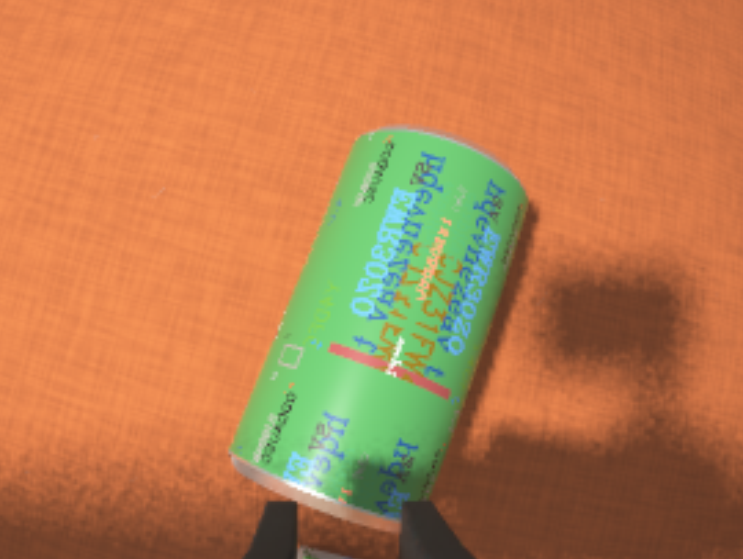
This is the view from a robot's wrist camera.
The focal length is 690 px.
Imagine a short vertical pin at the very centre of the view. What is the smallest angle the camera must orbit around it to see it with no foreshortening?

75 deg

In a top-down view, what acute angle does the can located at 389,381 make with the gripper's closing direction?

69 deg

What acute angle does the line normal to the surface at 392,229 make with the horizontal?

66 deg

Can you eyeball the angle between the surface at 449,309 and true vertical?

70 deg

